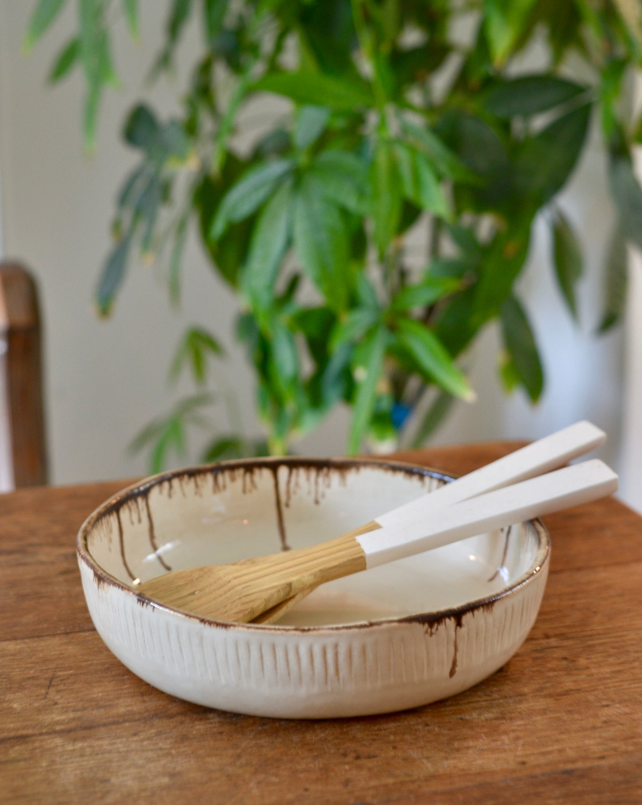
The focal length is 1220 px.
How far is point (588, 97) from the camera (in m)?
1.320
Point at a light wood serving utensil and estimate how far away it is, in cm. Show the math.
Location: (373, 546)
Edge pixels: (144, 594), (615, 475)
Apparent span = √((615 − 144)² + (594 − 475)²) = 486 px
Actual span ≈ 26.0 cm
Distance = focal length × actual span ÷ apparent span = 1220 × 26.0 ÷ 486 = 65.3 cm
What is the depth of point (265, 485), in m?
0.786
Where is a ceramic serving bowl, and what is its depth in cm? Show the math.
Location: (338, 619)
Edge pixels: (81, 568), (535, 616)
Apparent span = √((535 − 81)² + (616 − 568)²) = 457 px
Actual span ≈ 24.2 cm
Distance = focal length × actual span ÷ apparent span = 1220 × 24.2 ÷ 457 = 64.6 cm
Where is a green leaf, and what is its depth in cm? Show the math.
Location: (321, 244)
Edge pixels: (304, 176), (339, 308)
Apparent span = √((339 − 304)² + (308 − 176)²) = 137 px
Actual span ≈ 12.2 cm
Distance = focal length × actual span ÷ apparent span = 1220 × 12.2 ÷ 137 = 108.6 cm
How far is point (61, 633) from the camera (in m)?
0.695
